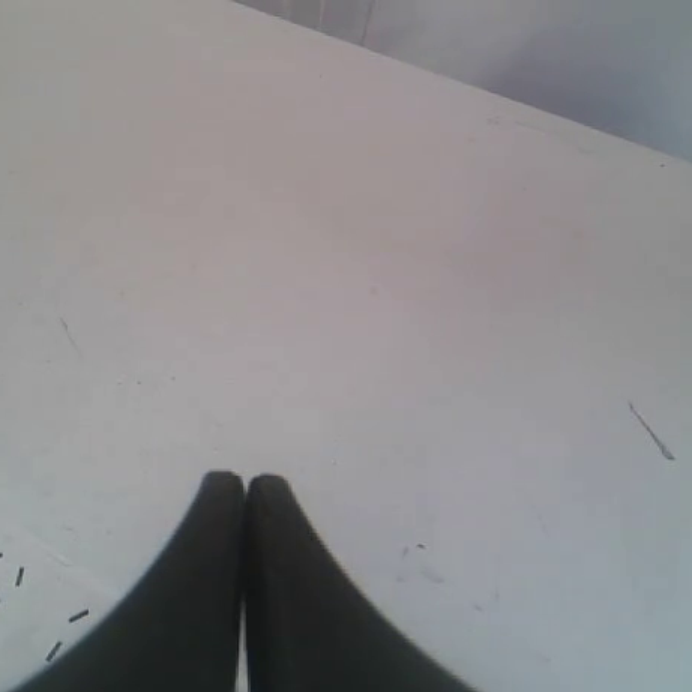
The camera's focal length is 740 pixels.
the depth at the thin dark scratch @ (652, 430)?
35.3 centimeters
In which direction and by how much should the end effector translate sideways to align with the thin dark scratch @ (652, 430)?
right: 19.5 centimeters
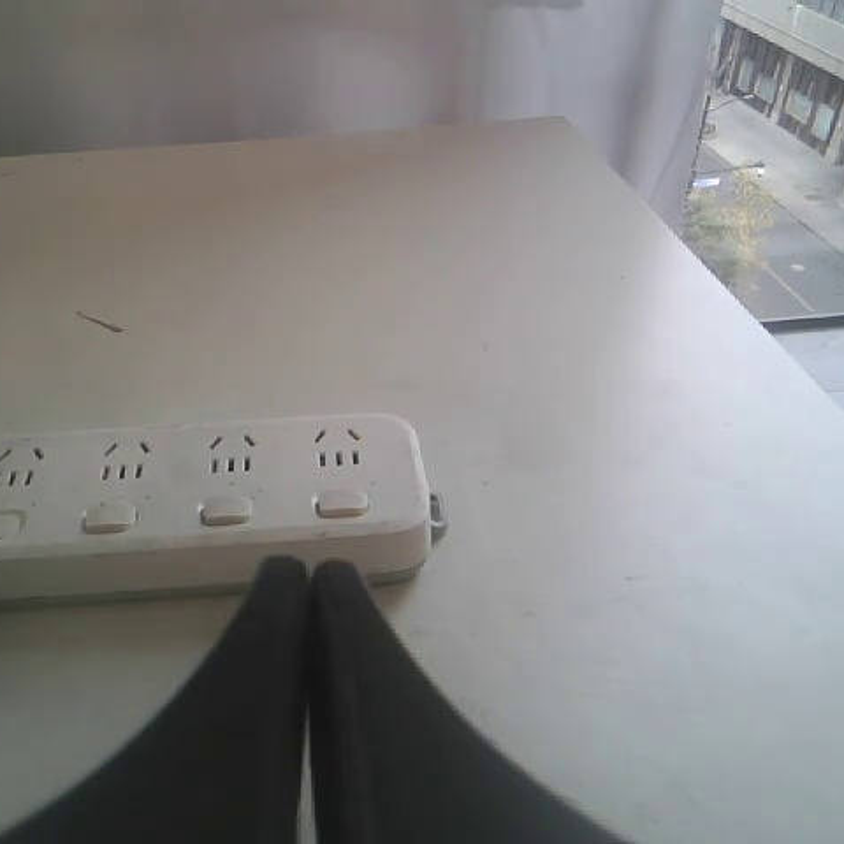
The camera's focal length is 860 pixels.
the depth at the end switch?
28.9 centimeters
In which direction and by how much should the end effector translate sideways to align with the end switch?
right: 1.4 centimeters
